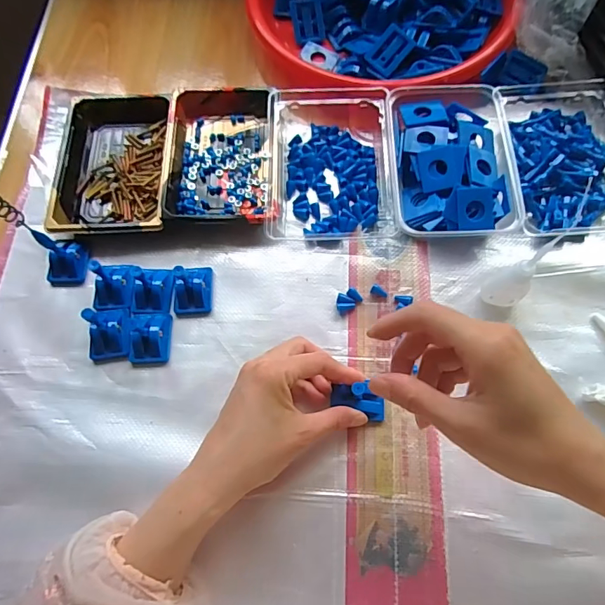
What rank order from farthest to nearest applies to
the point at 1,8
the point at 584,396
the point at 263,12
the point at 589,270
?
the point at 1,8 → the point at 263,12 → the point at 589,270 → the point at 584,396

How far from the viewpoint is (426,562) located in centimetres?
31.8

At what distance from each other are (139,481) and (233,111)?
15.08 inches

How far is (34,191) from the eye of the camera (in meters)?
0.495

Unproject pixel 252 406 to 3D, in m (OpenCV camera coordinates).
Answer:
(-0.034, 0.072, 0.312)

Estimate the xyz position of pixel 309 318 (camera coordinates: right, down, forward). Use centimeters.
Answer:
(0.8, 1.6, 40.8)

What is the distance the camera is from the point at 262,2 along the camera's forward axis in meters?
0.540

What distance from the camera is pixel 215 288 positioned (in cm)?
42.9

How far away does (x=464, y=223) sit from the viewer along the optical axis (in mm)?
405

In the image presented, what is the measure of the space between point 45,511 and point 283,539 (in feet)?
0.618

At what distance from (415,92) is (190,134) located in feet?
0.773

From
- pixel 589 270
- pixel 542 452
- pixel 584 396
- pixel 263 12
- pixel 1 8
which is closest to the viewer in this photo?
pixel 542 452

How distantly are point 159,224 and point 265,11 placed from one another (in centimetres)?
29.2

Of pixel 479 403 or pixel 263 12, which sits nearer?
pixel 479 403

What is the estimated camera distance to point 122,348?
405 mm

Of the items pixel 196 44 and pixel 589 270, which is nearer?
pixel 589 270

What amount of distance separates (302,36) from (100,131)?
9.85 inches

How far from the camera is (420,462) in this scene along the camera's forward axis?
0.350 metres

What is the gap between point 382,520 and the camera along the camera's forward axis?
33.4 cm

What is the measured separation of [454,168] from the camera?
42.3cm

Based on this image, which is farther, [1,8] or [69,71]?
[1,8]

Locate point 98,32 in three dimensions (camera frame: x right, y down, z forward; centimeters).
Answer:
(-24.0, -31.8, 57.9)

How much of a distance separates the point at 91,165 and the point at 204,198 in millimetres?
133
